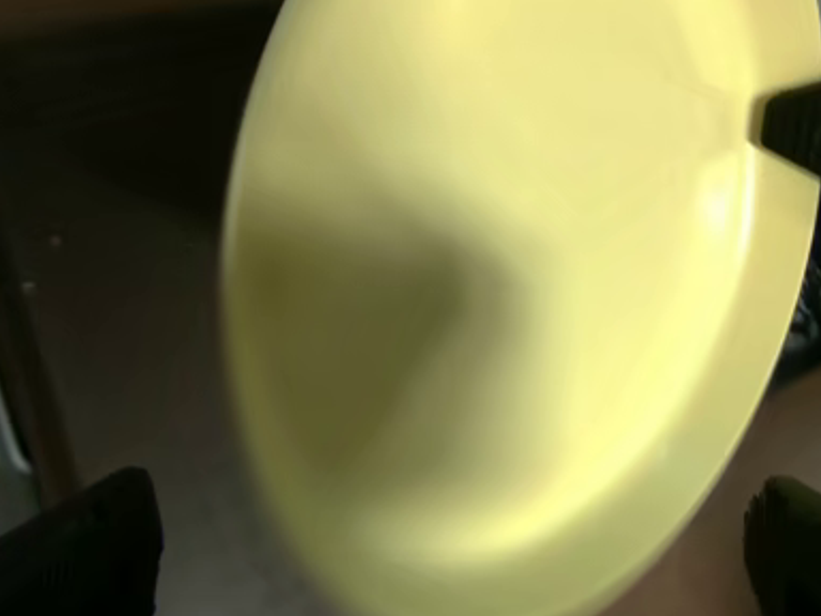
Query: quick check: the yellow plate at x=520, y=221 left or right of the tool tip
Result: right
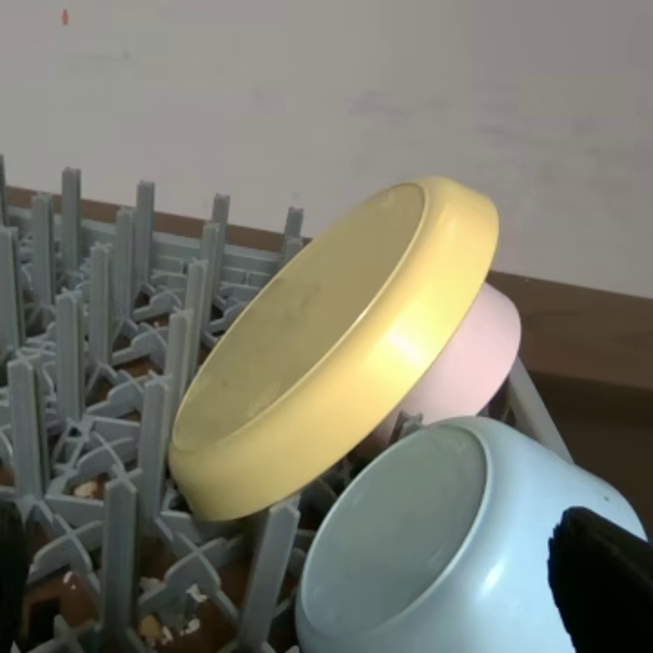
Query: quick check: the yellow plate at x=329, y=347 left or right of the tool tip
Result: right
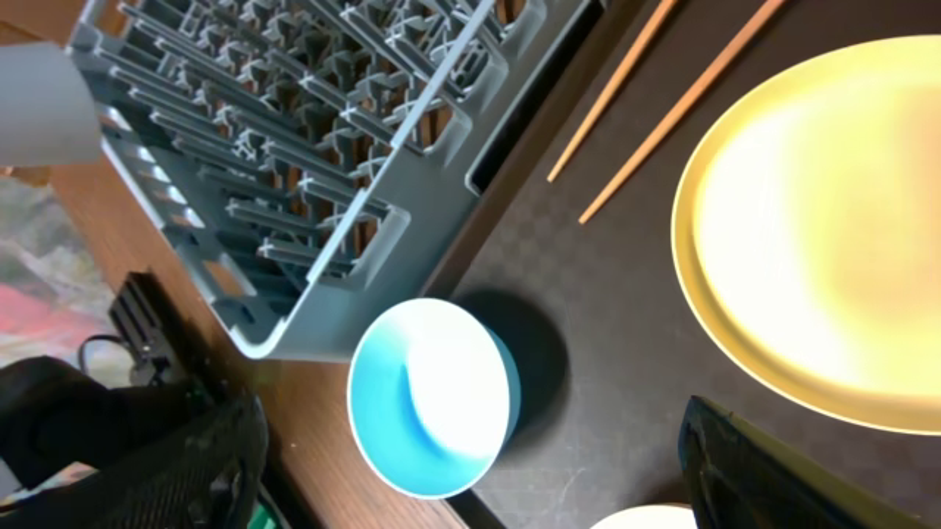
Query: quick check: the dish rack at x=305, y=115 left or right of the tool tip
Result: left
